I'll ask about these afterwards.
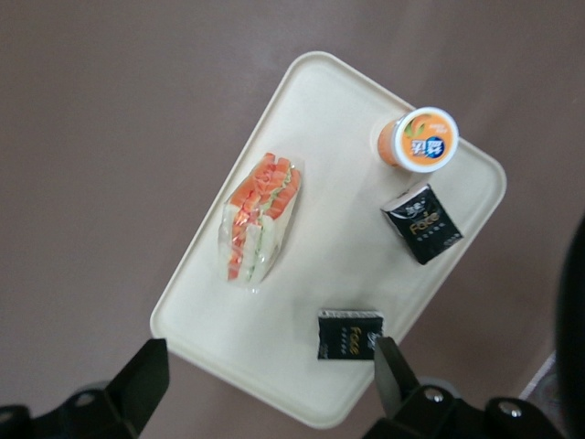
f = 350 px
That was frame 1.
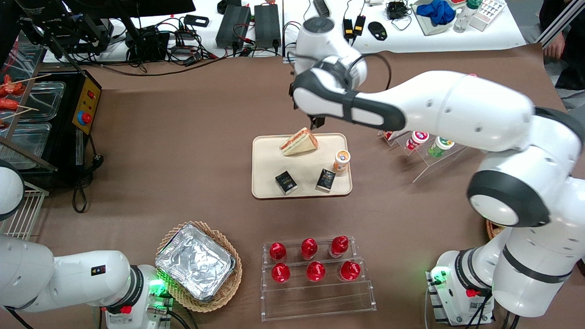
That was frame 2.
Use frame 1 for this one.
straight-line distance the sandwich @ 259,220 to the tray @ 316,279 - 0.142 meters
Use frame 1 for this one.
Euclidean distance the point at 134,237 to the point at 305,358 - 0.248 meters
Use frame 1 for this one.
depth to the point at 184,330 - 0.424 meters
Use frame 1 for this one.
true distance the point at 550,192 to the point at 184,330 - 0.449 meters
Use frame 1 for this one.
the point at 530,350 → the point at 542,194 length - 0.189 meters
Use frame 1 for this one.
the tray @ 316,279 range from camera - 0.408 meters
